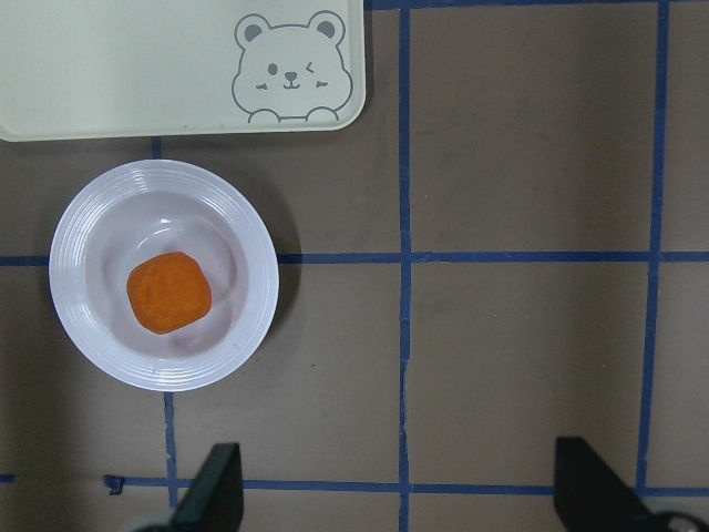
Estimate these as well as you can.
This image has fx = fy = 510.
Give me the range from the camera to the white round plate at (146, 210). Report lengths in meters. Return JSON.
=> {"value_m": 0.489}
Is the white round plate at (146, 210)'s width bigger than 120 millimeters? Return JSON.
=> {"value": true}
